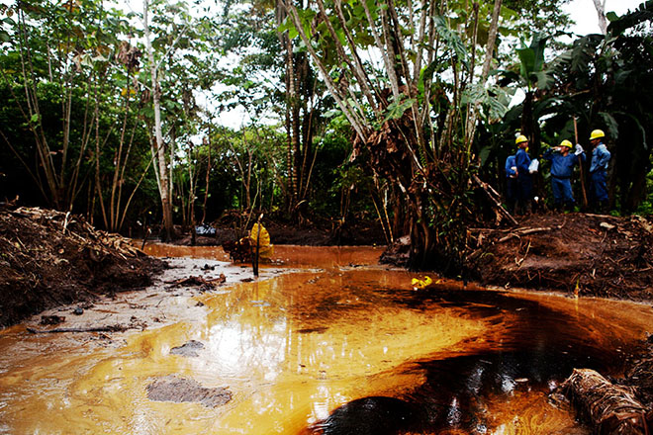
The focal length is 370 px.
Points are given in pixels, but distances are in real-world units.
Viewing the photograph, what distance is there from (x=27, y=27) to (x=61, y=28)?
597 millimetres

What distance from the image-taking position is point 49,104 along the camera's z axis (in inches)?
371

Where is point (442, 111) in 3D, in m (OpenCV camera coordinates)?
(1.80, -1.64, 5.70)

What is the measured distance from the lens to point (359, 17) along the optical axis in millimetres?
5176

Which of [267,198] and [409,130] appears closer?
[409,130]

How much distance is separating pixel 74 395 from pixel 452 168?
448 centimetres

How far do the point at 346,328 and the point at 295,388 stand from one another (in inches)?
38.0

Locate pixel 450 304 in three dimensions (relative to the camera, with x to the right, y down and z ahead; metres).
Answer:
(1.14, 0.80, 3.38)

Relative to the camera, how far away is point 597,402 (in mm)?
1331

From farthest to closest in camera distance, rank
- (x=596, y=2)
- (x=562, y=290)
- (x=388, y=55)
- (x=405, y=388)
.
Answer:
1. (x=596, y=2)
2. (x=388, y=55)
3. (x=562, y=290)
4. (x=405, y=388)

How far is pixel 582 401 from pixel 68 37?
785 centimetres

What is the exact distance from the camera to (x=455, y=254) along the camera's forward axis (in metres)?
4.84

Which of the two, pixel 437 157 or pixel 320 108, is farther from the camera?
pixel 320 108

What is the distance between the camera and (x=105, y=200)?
1162 centimetres

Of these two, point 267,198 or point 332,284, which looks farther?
point 267,198

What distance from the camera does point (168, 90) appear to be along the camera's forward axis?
10.5m

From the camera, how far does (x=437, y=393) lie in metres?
1.65

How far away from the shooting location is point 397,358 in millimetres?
2105

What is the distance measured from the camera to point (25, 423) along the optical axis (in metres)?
1.34

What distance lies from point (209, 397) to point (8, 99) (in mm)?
10755

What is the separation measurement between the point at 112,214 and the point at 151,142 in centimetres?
437

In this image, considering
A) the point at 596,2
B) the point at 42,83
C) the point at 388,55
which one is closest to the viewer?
the point at 388,55

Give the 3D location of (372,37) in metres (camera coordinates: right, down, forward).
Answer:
(0.71, -2.80, 5.71)
